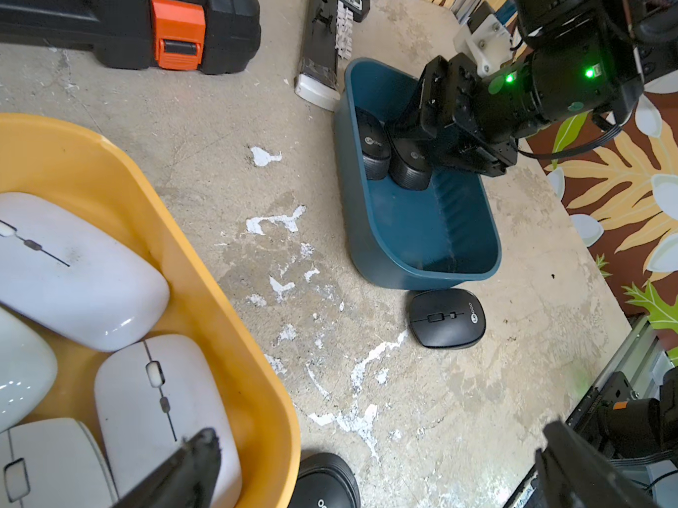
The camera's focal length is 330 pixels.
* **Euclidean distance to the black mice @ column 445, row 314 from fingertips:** 24.7 cm
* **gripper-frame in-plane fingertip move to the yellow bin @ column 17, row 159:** Left: 20.9 cm / up: 5.0 cm
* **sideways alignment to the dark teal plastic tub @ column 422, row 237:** Right: 4.1 cm
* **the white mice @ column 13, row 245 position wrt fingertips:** Left: 20.4 cm / up: 1.2 cm / forward: 10.2 cm
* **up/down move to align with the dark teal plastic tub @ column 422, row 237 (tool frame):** Down: 7.1 cm
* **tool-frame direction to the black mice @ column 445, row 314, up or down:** Down
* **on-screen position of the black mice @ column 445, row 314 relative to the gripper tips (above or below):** Above
